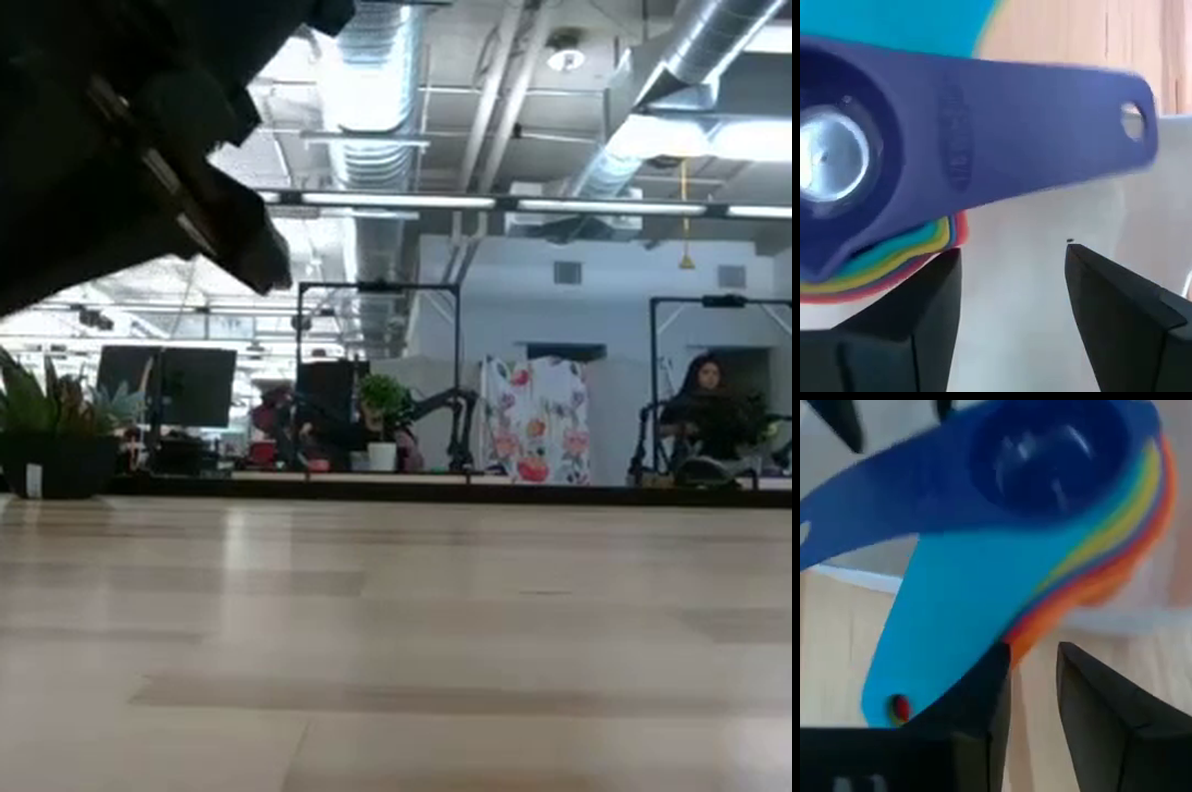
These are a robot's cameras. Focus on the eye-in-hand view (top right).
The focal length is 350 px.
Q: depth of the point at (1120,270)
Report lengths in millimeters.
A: About 86 millimeters.
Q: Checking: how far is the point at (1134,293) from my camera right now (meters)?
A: About 0.073 meters.
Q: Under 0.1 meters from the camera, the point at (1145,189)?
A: Nope.
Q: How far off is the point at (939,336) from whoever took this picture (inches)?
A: About 2.9 inches.
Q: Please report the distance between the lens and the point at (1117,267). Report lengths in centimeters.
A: About 8.9 centimeters.
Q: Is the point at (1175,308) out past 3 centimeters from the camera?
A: Yep.
